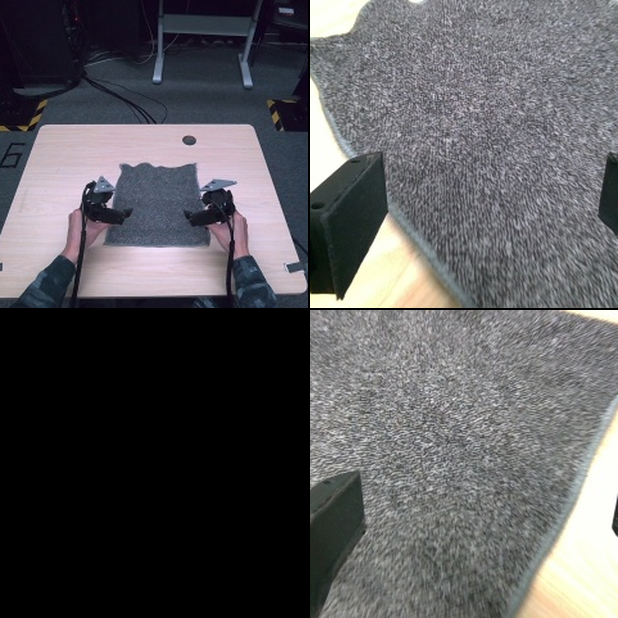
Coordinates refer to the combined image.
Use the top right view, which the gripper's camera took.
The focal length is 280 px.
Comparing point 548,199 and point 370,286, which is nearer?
point 370,286

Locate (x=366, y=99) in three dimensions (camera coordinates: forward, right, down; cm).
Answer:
(18.9, -6.5, -3.7)

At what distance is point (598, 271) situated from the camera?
0.136 meters

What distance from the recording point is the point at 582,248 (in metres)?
0.141

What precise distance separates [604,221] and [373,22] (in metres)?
0.222

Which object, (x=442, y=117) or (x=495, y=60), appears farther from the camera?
(x=495, y=60)

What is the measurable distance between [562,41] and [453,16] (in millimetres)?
93

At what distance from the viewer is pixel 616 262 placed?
138 millimetres

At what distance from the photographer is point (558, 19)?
0.236m

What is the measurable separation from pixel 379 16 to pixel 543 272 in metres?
0.225

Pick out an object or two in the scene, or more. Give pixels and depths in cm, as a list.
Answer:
- hem (335, 131): 17.6 cm

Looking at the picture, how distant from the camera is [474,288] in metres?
0.133

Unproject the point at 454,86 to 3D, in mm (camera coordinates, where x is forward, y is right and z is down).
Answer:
(196, -7, -47)

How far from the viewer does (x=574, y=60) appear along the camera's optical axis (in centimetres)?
21.2

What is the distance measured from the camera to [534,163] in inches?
6.52

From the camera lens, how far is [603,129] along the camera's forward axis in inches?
7.02

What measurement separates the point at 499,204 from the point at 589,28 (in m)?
0.178

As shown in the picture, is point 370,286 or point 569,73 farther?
point 569,73
